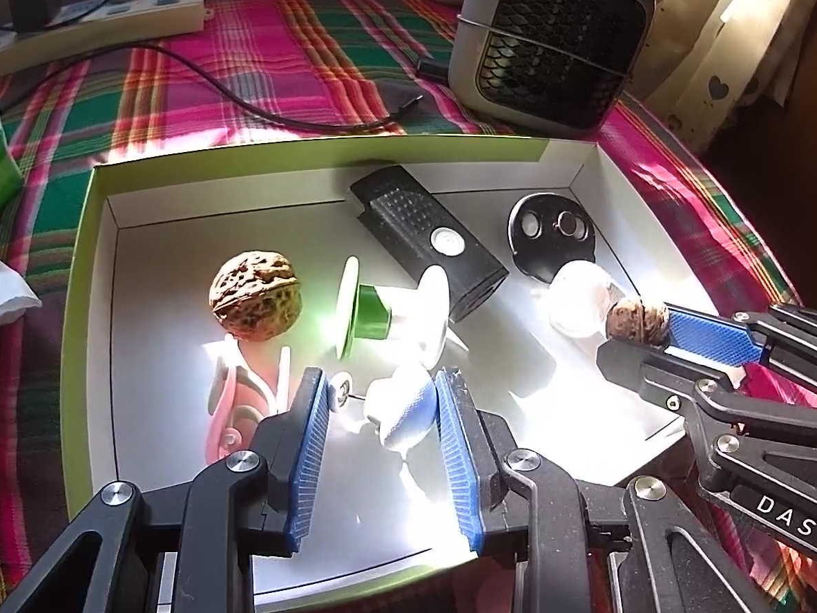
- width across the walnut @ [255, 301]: 2.8 centimetres
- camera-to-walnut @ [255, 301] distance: 12.4 centimetres
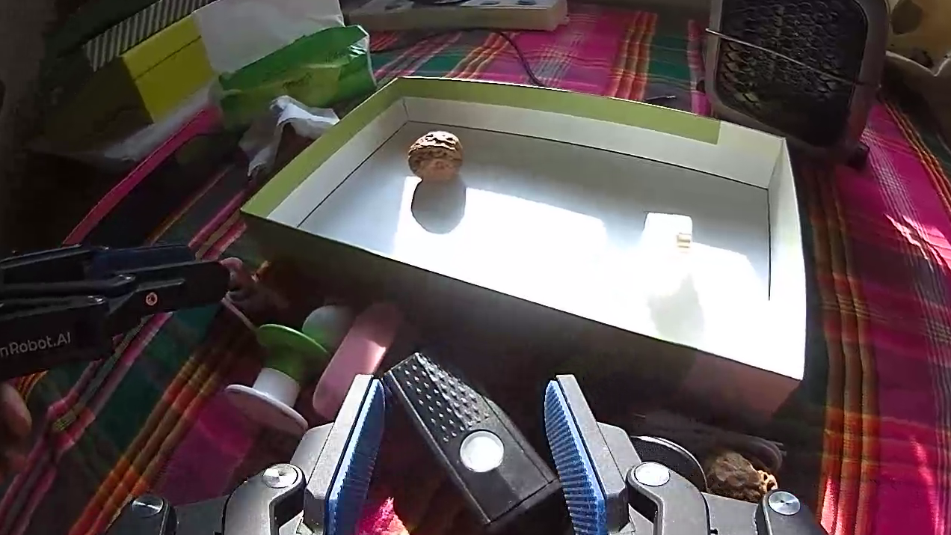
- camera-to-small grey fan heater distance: 18.1 centimetres
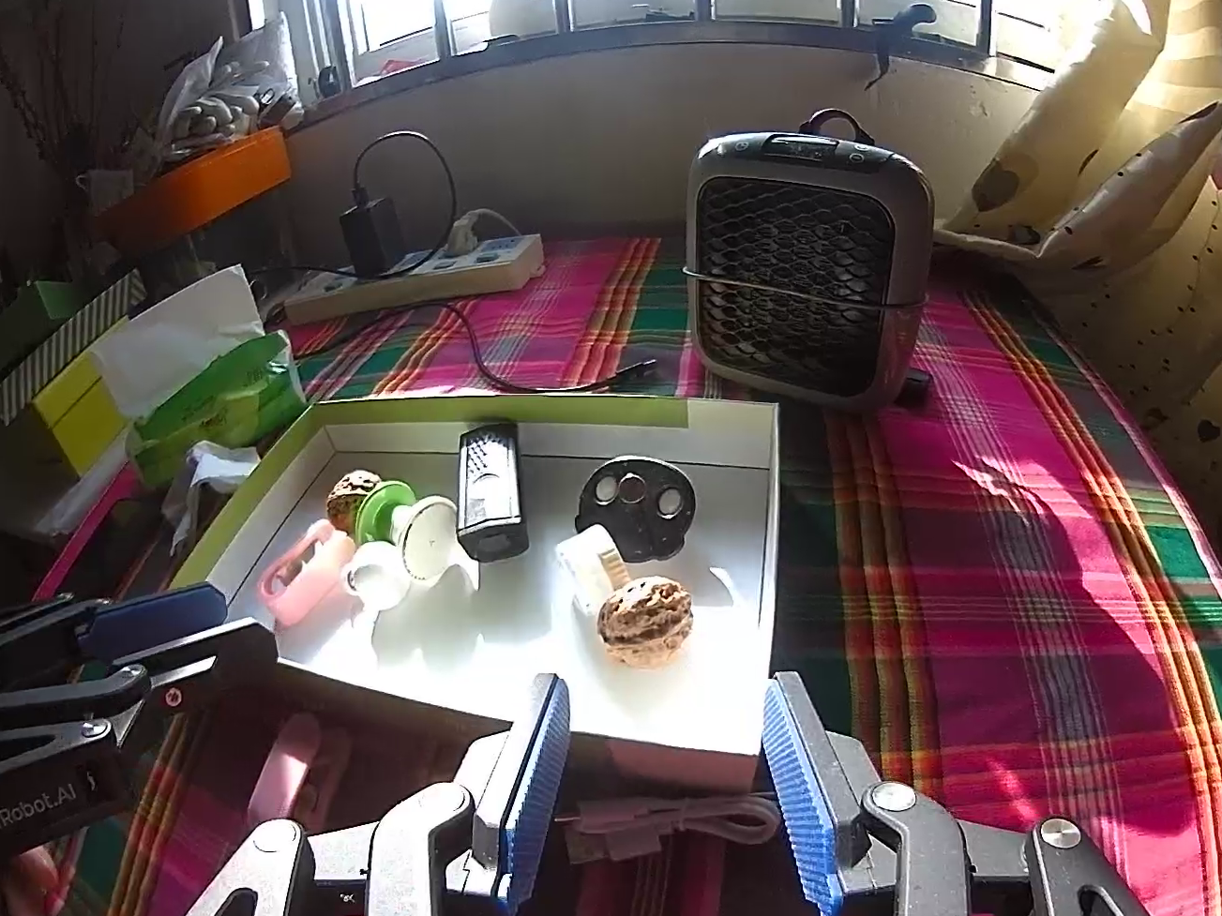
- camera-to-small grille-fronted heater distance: 21.6 centimetres
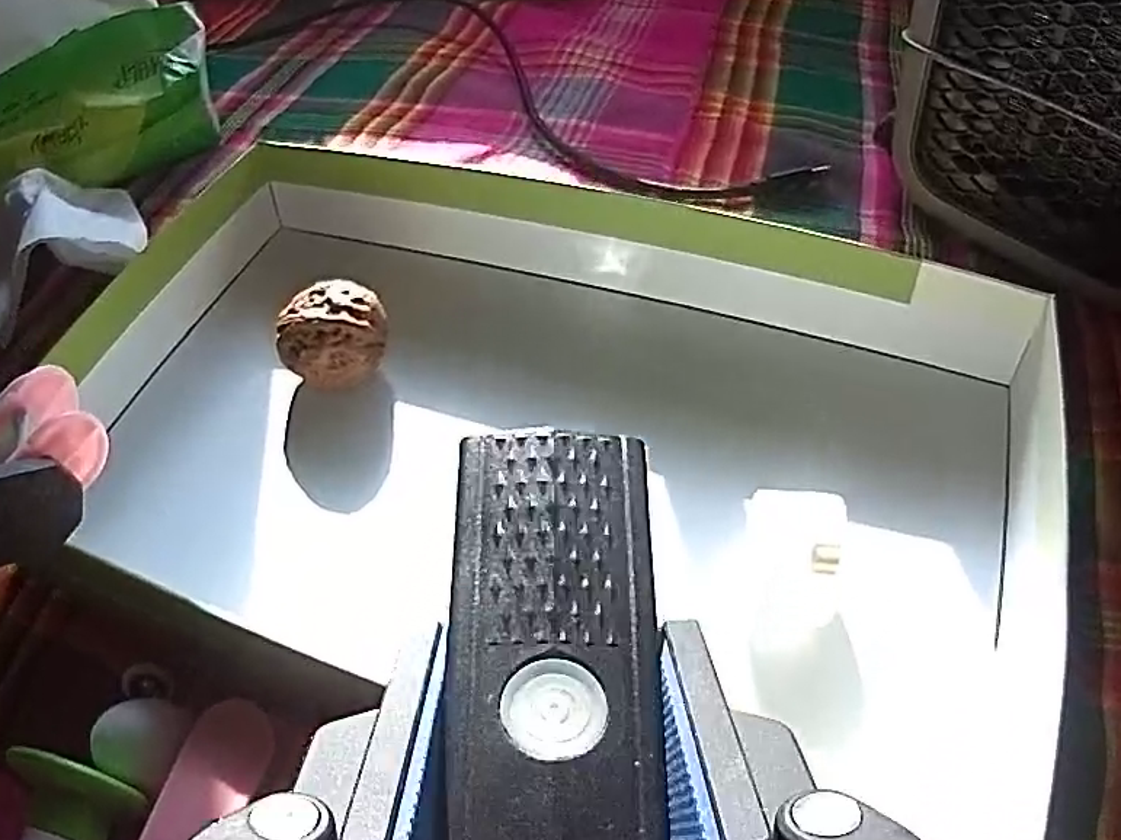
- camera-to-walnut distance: 22.5 centimetres
